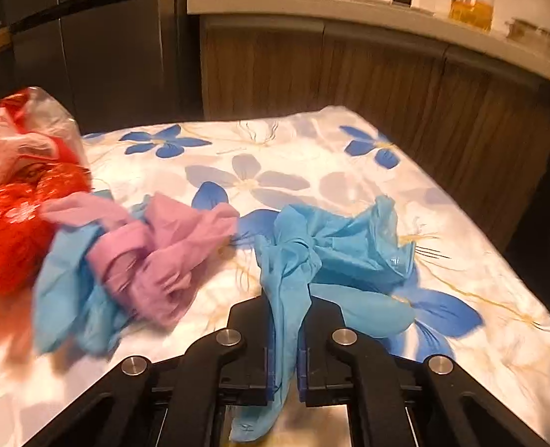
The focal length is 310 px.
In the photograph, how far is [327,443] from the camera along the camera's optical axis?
0.10 meters

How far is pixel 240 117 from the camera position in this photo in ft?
2.62

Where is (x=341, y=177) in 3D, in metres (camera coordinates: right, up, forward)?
(0.061, 0.042, 0.277)

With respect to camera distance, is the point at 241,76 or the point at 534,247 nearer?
the point at 534,247

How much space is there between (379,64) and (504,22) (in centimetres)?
81.3

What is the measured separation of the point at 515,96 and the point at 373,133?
1.822ft

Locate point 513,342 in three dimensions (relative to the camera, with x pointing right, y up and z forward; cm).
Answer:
(14.6, -7.7, 13.9)

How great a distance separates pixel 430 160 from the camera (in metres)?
0.74

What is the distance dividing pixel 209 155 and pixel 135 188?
8.2cm

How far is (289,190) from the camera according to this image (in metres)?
0.25

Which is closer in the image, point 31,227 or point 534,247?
point 31,227

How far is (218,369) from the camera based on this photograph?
0.232 ft

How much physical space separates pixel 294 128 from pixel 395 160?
0.12 meters

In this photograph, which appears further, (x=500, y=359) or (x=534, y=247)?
(x=534, y=247)

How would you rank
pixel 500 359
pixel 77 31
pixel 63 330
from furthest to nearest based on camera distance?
pixel 77 31 → pixel 500 359 → pixel 63 330

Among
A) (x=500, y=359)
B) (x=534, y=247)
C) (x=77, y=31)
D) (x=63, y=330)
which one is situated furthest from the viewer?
(x=77, y=31)

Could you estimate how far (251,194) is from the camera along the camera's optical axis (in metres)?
0.23

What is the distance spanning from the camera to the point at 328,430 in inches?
4.19

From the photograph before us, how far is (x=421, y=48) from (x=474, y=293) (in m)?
0.63

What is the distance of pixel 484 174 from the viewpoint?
71.4cm

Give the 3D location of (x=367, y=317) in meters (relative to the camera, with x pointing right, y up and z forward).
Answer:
(0.038, -0.039, 0.120)

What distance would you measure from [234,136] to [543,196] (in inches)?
13.01

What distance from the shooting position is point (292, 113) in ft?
2.48
